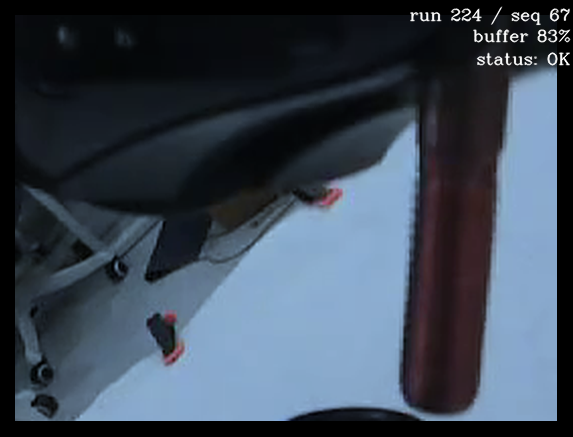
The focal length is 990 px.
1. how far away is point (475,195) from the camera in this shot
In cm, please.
10.9 cm
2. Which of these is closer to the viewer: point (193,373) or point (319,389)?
Point (319,389)
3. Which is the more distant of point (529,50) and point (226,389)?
Point (226,389)
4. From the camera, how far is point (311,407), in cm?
52.5 cm
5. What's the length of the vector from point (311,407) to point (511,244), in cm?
13.7 cm
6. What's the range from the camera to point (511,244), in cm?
50.9 cm
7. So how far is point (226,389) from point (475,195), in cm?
50.0 cm
